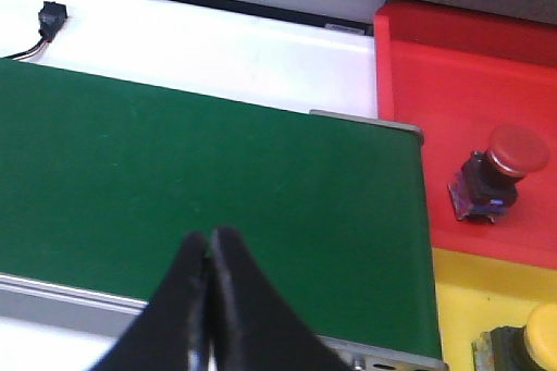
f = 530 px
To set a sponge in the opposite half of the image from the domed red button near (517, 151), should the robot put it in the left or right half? left
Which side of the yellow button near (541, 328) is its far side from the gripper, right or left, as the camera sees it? right
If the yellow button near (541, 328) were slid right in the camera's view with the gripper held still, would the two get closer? no
